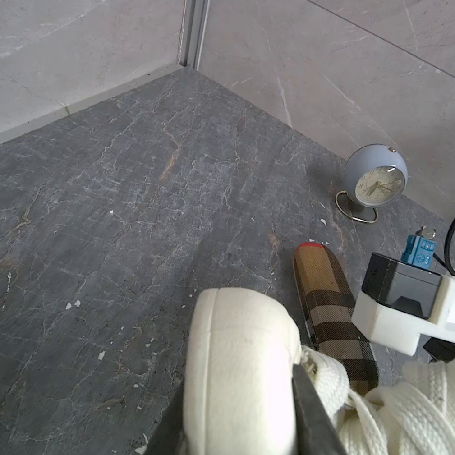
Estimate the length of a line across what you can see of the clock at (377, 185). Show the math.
Real span ≈ 8.9 cm
Opposite edges: (344, 174), (402, 193)
Apparent span = √((402 − 344)² + (193 − 174)²) = 61 px
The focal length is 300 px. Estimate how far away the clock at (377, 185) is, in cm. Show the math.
Distance = focal length × real span ÷ apparent span = 300 × 8.9 ÷ 61 = 43.8 cm
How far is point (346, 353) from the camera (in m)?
0.285
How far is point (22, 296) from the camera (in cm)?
26.8
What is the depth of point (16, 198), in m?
0.325
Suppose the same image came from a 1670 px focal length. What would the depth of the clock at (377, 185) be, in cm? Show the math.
Distance = focal length × real span ÷ apparent span = 1670 × 8.9 ÷ 61 = 243.7 cm
